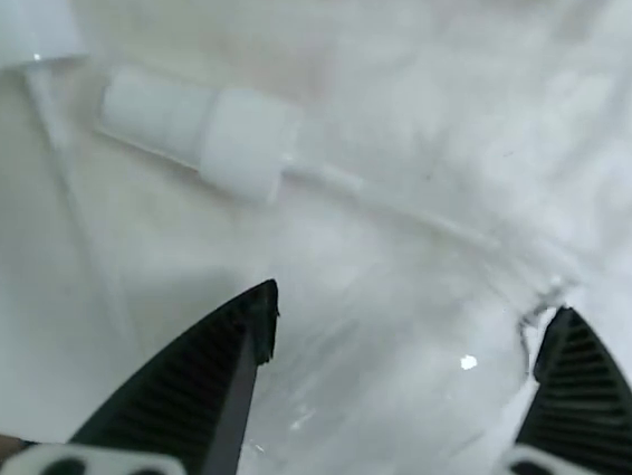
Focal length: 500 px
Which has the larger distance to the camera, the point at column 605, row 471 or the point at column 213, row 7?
point at column 213, row 7
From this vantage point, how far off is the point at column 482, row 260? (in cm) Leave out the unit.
14.5
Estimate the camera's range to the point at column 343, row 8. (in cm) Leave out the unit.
12.4
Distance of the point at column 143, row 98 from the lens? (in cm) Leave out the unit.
12.6
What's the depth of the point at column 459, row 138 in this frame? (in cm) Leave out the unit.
13.6
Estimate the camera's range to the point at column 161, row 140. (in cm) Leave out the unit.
12.9
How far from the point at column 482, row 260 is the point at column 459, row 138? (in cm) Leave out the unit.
3.6
